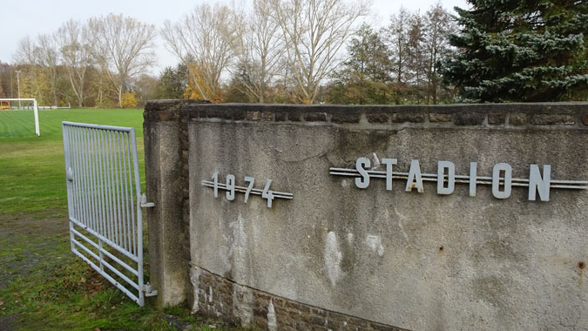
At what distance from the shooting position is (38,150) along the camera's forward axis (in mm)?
26044

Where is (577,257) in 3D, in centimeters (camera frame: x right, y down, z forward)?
(186, 60, 356)

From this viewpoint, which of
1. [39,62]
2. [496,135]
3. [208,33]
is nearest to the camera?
[496,135]

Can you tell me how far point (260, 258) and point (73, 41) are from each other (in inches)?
3143

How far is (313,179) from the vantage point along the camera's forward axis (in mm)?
4503

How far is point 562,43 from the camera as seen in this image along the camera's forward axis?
40.1 ft

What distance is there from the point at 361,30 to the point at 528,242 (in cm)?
3421

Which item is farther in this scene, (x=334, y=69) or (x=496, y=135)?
(x=334, y=69)

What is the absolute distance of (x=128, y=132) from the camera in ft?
19.2

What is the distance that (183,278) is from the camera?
5.83 metres

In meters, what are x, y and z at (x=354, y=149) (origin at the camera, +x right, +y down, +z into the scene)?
(0.48, -0.13, 4.27)

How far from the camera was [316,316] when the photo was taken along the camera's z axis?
465 cm

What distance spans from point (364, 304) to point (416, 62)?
28.8 m

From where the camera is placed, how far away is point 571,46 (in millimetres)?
12353

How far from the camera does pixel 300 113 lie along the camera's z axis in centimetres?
455

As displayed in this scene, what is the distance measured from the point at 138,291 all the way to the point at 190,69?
49914 millimetres

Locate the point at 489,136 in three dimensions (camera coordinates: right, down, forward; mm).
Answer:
(1336, -198, 3729)

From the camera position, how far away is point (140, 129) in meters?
36.2

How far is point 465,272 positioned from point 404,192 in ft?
2.37

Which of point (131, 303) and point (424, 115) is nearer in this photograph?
point (424, 115)

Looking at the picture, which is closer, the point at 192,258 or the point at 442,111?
the point at 442,111

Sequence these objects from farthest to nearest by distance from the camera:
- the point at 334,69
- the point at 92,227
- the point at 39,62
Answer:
the point at 39,62
the point at 334,69
the point at 92,227

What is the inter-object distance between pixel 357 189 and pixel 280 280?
1.19 m
